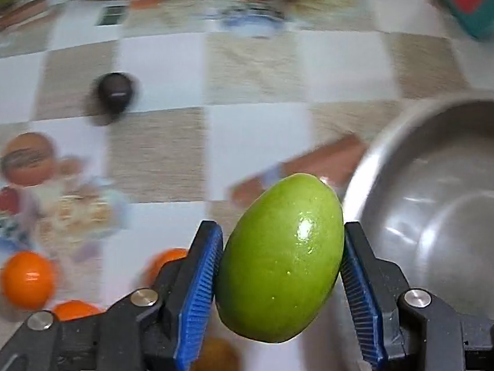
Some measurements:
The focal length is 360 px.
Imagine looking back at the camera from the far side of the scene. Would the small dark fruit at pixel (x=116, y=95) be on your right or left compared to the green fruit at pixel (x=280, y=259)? right
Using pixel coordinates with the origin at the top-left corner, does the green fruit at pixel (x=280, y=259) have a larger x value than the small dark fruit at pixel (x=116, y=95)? yes
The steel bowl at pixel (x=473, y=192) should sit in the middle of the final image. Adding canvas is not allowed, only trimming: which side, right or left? left
